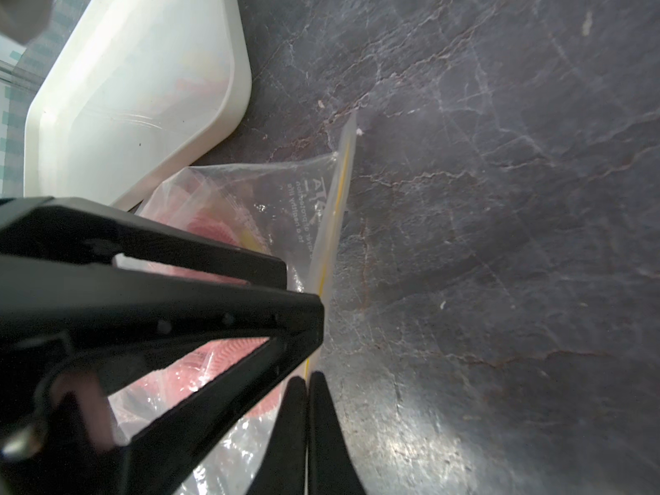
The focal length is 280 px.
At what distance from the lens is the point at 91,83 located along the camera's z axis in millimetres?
307

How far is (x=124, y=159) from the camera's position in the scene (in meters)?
0.255

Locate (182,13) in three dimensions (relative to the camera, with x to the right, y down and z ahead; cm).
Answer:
(-12.7, -18.7, 22.2)

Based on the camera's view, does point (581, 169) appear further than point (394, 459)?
No

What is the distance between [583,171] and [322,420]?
11.5 centimetres

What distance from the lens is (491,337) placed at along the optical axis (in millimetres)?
115

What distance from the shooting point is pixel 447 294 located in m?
0.122

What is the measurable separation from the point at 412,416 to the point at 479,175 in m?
0.098

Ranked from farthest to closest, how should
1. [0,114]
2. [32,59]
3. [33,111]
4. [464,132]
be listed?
1. [0,114]
2. [32,59]
3. [33,111]
4. [464,132]

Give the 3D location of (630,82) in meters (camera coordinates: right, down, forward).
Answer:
(0.098, -0.051, 0.101)

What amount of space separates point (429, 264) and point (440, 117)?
0.198 ft

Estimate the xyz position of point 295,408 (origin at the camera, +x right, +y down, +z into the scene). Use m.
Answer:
(-0.010, 0.042, 0.079)

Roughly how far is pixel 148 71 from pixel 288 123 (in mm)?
186

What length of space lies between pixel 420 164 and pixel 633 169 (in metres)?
0.065

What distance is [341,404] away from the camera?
141 mm

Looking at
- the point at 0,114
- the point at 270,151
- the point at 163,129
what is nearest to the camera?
the point at 270,151

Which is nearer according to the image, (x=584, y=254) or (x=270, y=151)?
(x=584, y=254)

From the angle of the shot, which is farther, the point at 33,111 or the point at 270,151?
the point at 33,111

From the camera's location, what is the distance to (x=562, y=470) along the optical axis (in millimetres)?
104

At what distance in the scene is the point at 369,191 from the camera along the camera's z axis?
0.140 meters

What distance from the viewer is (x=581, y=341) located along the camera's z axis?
10.3 centimetres

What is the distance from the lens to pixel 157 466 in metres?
0.066

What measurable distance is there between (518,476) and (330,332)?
0.274 feet
